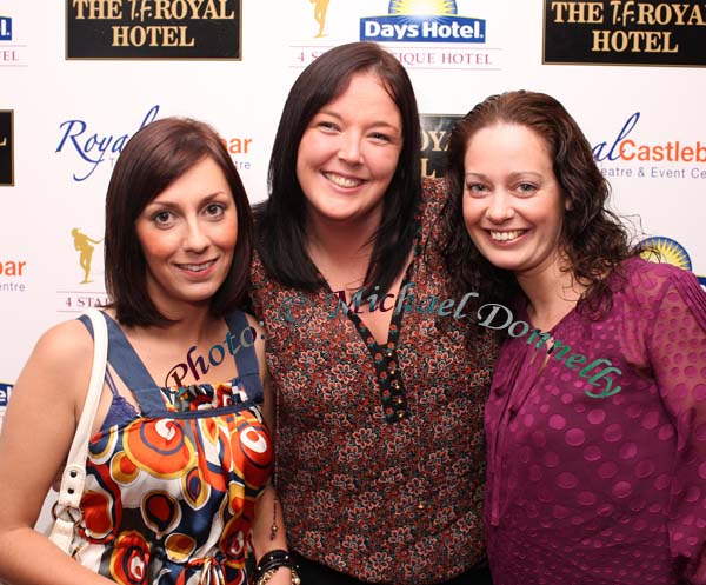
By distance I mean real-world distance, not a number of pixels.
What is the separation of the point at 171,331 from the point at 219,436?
20 cm

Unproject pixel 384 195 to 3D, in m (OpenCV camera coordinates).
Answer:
(0.06, -0.19, 1.50)

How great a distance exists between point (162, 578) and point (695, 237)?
65.1 inches

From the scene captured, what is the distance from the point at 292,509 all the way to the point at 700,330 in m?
0.81

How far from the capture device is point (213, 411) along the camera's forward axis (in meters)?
1.23

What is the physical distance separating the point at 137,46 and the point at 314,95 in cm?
99

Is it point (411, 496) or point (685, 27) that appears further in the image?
point (685, 27)

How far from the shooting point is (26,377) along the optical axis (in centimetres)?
113

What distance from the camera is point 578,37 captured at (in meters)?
2.04

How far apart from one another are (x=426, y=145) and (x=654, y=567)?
1.29 meters

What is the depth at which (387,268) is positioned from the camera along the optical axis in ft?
4.70

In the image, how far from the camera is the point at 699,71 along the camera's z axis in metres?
2.04

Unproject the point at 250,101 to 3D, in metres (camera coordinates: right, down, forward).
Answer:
(-0.29, -0.53, 2.09)

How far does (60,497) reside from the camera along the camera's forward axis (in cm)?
113

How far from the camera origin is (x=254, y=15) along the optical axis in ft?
6.77

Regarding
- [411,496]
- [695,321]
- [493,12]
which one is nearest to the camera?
[695,321]

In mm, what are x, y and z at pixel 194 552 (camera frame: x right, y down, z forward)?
(-253, 416, 1195)

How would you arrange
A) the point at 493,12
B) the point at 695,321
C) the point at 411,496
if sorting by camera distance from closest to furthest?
the point at 695,321
the point at 411,496
the point at 493,12

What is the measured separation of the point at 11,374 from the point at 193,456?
1301 mm

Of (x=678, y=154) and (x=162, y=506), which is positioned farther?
(x=678, y=154)

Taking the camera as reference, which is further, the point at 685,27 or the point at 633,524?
the point at 685,27

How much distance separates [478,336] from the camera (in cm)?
140

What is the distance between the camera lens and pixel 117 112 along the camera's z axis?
6.98ft
